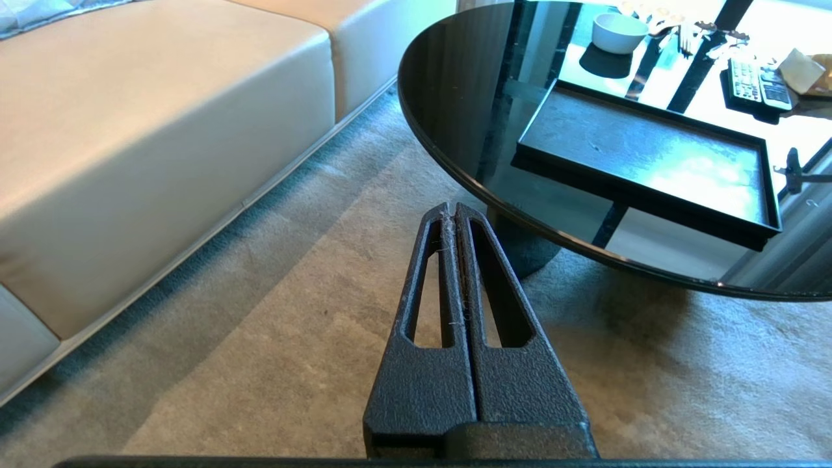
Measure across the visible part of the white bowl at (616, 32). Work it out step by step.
Actual span ≈ 10.4 cm
Edge pixels: (593, 27), (641, 39)
Apparent span = sqrt((641 - 593)^2 + (39 - 27)^2) = 49 px
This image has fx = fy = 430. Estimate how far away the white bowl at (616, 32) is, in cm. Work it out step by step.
Depth = focal length * actual span / apparent span = 430 * 10.4 / 49 = 91.3 cm
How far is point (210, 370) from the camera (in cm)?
84.1
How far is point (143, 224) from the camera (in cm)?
73.0
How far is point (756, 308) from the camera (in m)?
1.011
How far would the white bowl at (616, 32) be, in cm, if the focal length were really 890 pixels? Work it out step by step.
Depth = focal length * actual span / apparent span = 890 * 10.4 / 49 = 188.9 cm
